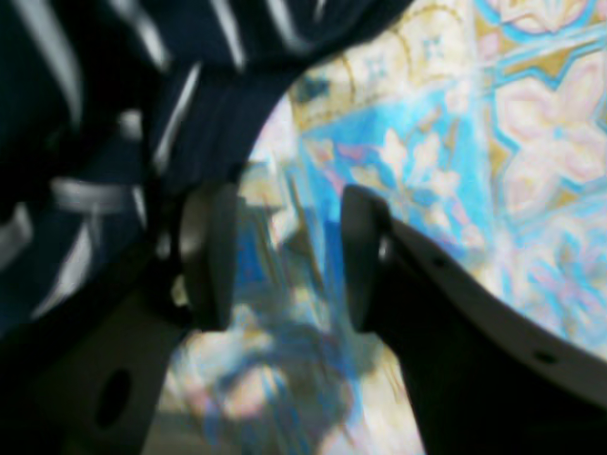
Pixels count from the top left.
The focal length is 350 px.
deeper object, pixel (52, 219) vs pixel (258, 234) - pixel (258, 234)
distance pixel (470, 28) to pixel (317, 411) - 212 millimeters
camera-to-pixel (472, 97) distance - 175 millimeters
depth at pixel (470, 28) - 167 millimeters
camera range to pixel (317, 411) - 196 millimeters
